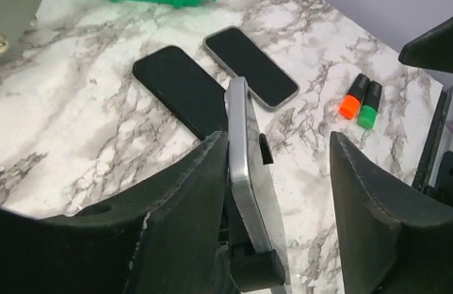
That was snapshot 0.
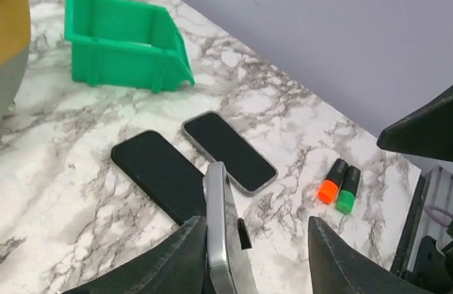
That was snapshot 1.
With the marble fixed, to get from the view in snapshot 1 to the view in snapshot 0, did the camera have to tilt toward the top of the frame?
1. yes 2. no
2. no
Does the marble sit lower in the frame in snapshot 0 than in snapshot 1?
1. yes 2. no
2. no
